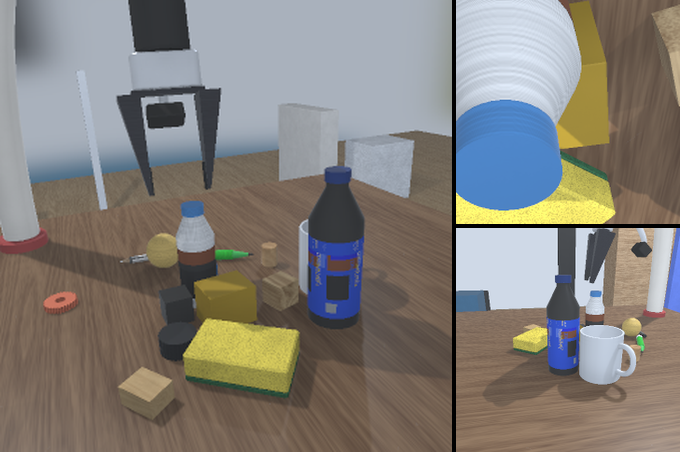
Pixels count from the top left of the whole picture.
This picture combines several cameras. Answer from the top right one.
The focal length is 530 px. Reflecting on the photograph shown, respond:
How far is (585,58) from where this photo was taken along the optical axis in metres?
0.24

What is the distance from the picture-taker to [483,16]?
0.15 m

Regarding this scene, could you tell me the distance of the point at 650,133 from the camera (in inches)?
13.47

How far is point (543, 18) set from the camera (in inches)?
6.17

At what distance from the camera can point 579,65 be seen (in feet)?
0.56

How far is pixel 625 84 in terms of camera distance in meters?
0.31

